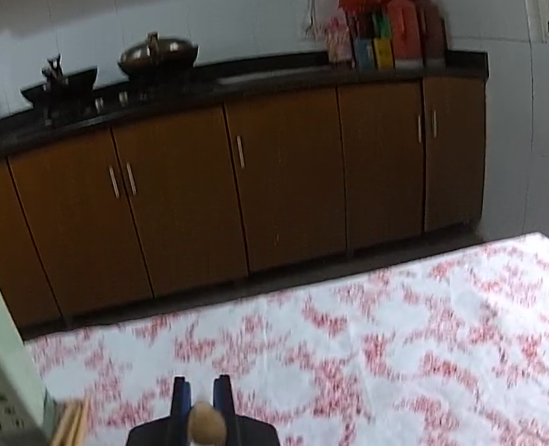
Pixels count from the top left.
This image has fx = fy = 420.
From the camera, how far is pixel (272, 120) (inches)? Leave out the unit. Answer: 55.7
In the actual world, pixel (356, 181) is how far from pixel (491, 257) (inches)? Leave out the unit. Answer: 44.4
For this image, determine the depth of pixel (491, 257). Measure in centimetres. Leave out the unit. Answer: 48.2
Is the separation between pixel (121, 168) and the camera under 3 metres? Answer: yes
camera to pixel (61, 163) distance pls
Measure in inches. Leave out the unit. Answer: 48.9
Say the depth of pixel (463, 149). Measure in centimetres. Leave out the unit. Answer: 168.0
